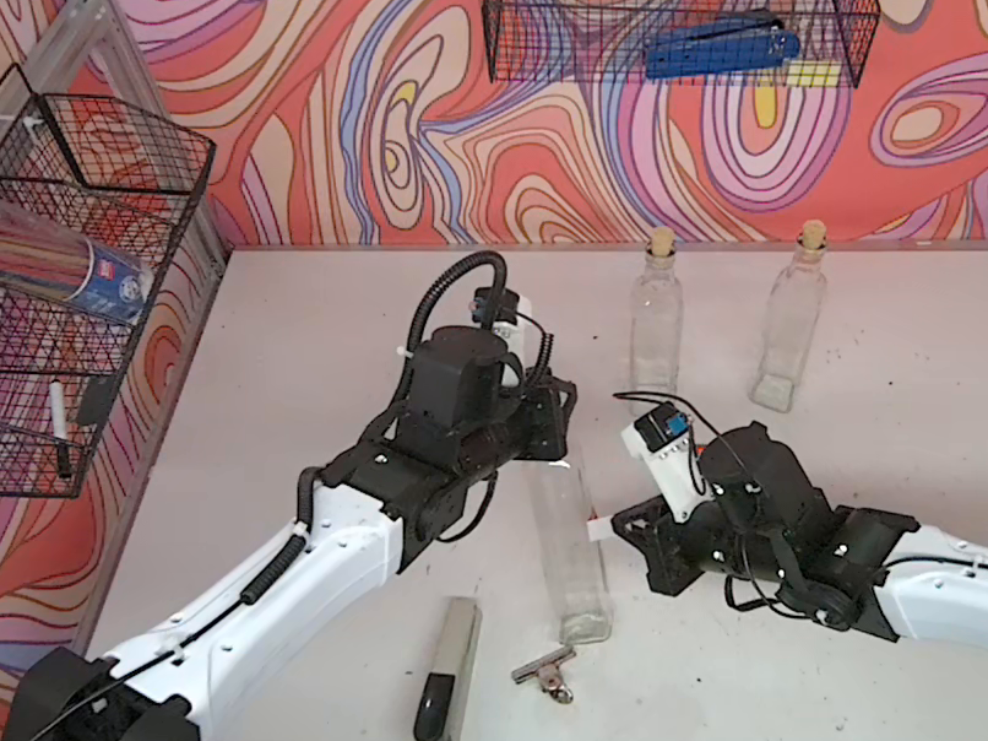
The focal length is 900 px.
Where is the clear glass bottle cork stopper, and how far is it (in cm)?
(656, 281), 90.2 cm
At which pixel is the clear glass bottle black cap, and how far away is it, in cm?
(555, 506), 83.0 cm
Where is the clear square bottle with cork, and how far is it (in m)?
(796, 317), 0.939 m
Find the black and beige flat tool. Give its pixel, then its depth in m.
(443, 696), 0.811 m
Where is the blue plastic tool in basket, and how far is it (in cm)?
(752, 46), 91.6 cm
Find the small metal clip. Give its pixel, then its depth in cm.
(547, 670), 85.8 cm
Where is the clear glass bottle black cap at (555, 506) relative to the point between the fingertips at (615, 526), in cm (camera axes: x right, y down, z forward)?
-5.5, -1.8, 0.4
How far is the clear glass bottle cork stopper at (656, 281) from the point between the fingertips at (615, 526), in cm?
24.6
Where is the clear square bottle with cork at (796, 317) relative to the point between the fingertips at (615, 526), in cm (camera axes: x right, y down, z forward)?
18.9, -19.5, 11.3
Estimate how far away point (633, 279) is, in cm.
92.4
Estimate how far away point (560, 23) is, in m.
1.030
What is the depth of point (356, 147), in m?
1.142
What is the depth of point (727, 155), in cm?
116.6
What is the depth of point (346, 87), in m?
1.075
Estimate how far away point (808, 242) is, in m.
0.875
